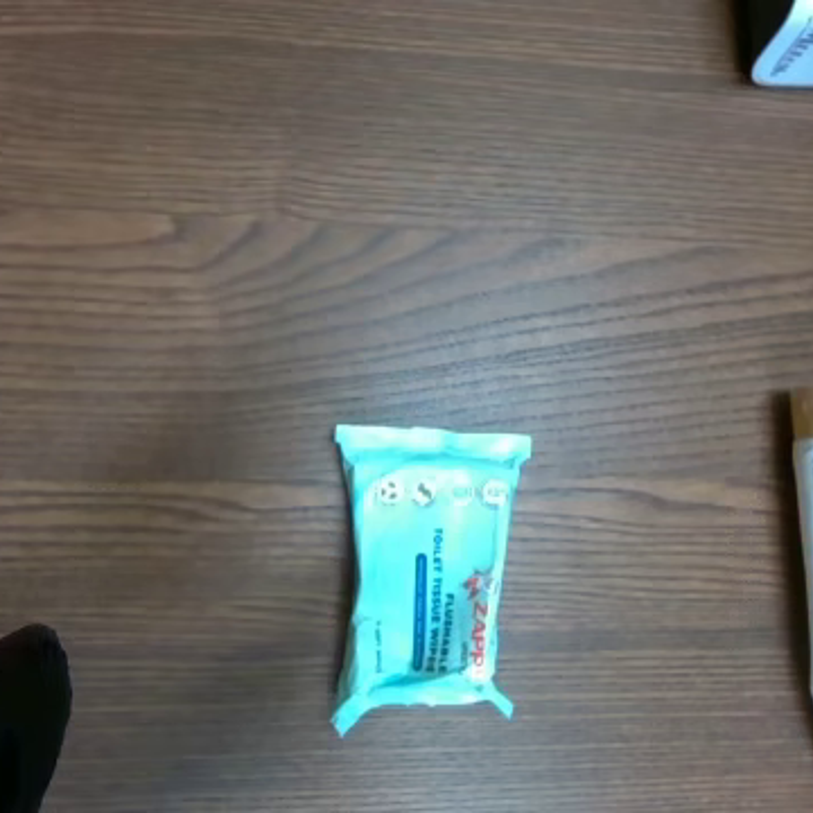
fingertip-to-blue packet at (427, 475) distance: 22 cm
